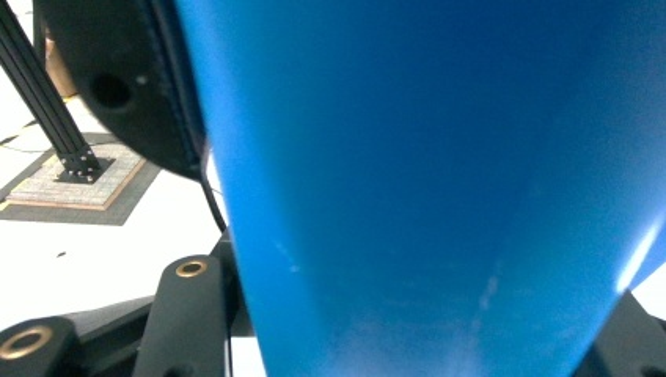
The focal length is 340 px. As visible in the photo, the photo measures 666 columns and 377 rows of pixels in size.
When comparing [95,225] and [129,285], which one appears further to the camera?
[95,225]

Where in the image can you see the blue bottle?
(440, 179)

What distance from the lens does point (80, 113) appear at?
1949 millimetres

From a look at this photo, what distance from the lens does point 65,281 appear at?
1096 mm

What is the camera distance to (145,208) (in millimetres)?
1364

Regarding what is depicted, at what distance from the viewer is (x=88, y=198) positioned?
4.538 ft

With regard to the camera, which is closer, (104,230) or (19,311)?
(19,311)

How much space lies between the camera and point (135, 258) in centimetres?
117.2

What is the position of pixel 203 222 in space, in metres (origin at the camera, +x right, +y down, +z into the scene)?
(-0.495, 0.133, 1.309)

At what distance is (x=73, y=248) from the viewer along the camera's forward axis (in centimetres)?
120.4

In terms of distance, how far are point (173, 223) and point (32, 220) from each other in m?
0.55

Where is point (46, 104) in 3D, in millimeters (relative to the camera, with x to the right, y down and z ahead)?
(-1125, -328, 1332)

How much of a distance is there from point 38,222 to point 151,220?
427mm

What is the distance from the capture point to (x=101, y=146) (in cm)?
167.1

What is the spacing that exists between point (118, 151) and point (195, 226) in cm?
70.3

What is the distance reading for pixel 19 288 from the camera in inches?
42.51

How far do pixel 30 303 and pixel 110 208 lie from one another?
42.6 centimetres
